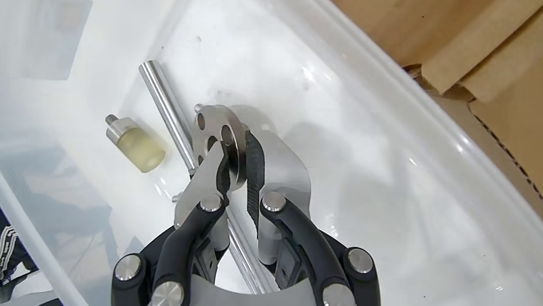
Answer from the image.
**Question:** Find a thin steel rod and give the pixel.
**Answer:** <162, 99>

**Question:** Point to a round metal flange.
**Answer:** <213, 125>

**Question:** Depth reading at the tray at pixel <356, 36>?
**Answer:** 12.3 centimetres.

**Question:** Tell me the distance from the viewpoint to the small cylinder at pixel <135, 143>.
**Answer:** 19.0 centimetres.

